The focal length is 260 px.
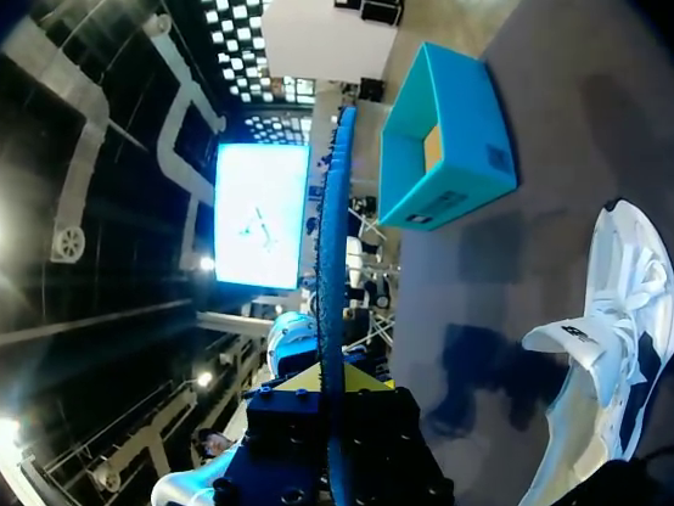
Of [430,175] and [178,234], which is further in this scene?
[178,234]

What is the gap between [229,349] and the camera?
6.203 meters

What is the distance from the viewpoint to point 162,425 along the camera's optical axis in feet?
11.780

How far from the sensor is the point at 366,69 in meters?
4.281

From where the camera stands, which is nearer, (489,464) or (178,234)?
(489,464)

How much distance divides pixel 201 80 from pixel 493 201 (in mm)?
6366

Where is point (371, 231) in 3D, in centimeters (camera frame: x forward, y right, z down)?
(419.9, 57.1, -35.4)

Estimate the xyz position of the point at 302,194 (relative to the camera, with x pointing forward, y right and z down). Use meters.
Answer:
(1.636, -0.225, -0.387)

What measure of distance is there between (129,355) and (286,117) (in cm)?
622.5

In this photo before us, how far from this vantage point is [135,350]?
3.352 metres

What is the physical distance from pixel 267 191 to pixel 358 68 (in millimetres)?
4396

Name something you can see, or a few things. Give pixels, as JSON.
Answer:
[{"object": "thin blue-edged insole", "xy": [332, 239]}]

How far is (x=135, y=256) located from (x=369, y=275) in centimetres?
400.3

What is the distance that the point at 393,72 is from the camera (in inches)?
144.87

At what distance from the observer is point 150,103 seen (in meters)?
3.105

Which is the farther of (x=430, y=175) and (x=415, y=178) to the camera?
(x=415, y=178)

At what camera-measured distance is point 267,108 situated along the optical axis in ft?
18.102

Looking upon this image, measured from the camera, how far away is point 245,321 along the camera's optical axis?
5473 mm
